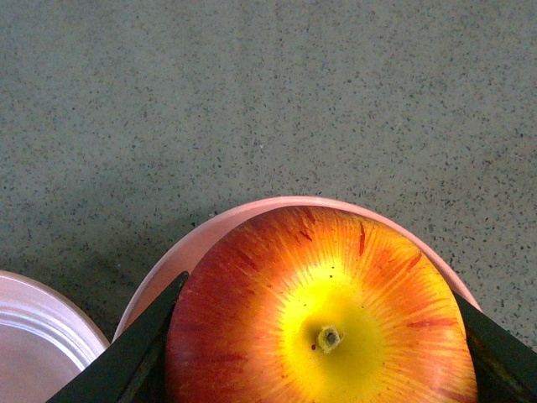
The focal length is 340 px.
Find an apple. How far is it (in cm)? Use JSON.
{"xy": [314, 304], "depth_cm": 6.9}
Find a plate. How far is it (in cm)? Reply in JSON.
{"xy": [49, 339], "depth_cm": 14.9}
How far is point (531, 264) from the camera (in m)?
0.188
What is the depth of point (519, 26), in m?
0.276
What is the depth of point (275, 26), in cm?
27.7
